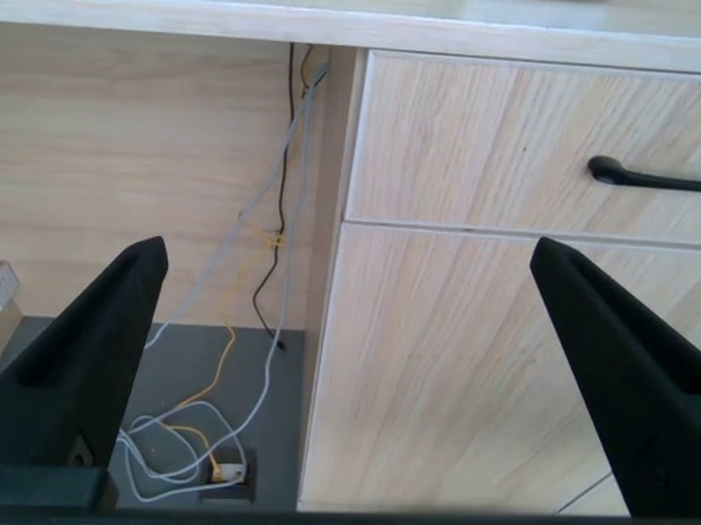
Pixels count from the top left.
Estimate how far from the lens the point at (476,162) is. About 342 millimeters.
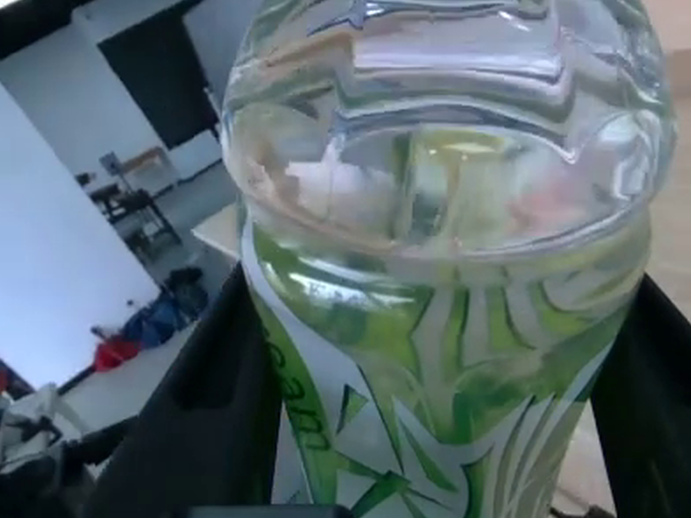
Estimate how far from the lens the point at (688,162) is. About 435 millimeters.
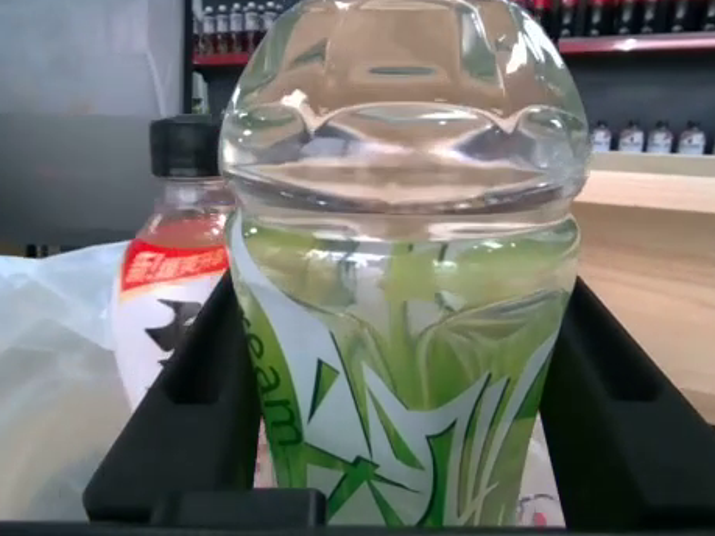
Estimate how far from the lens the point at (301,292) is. About 79 millimeters.
